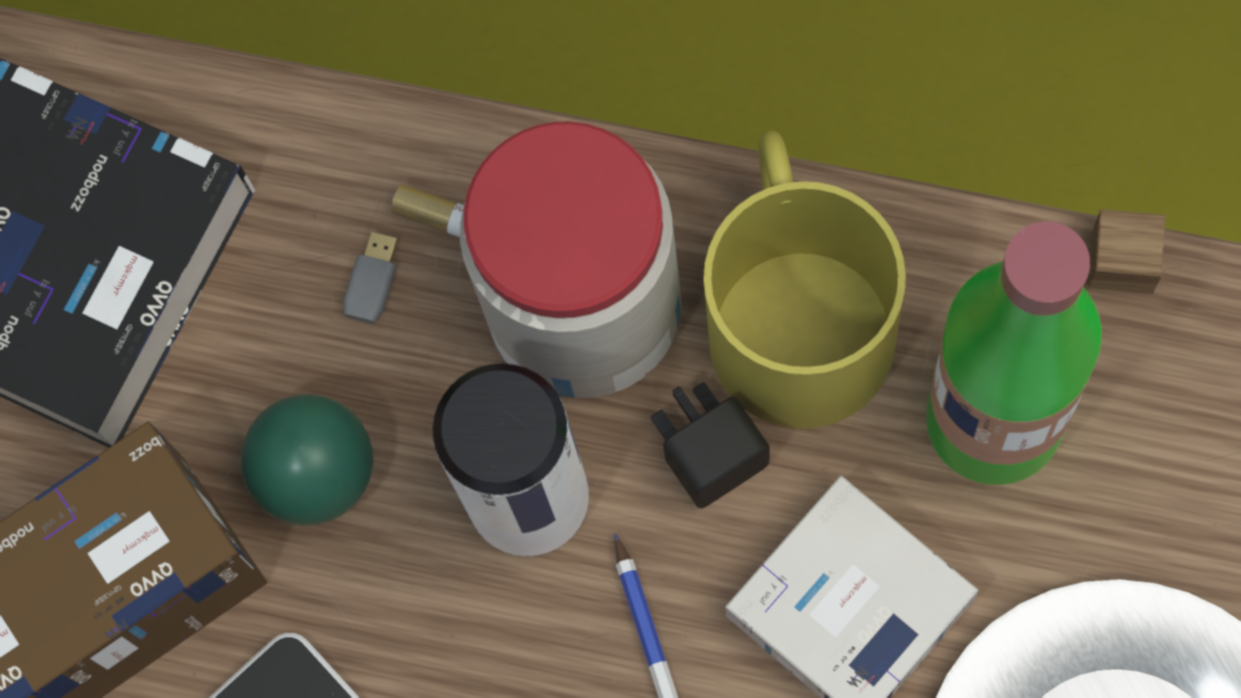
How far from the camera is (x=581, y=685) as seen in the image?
45.24 inches

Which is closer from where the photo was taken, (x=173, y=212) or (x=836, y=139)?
(x=173, y=212)

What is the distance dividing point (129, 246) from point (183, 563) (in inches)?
6.20

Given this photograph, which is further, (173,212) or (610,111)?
(610,111)

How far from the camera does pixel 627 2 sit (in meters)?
2.012

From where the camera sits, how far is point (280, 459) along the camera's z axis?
1.126 meters

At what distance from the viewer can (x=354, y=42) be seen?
201.6 cm

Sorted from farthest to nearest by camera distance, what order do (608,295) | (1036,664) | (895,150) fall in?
1. (895,150)
2. (1036,664)
3. (608,295)

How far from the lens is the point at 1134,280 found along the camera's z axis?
1.164 meters

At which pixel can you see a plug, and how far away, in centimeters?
(712, 446), 113.3 centimeters

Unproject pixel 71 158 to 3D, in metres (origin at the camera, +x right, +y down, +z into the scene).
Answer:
(-0.244, -0.085, 1.189)

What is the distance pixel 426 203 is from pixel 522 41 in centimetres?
83.0

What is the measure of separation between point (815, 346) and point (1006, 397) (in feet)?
0.546

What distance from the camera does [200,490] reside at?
44.93 inches

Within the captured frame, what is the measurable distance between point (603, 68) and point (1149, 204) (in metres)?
0.414

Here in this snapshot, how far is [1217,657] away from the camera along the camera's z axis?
112.6 cm

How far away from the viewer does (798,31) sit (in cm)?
199.9

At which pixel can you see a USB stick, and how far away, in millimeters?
[370,280], 1193 millimeters

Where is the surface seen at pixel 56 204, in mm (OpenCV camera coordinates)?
(-249, -64, 1183)
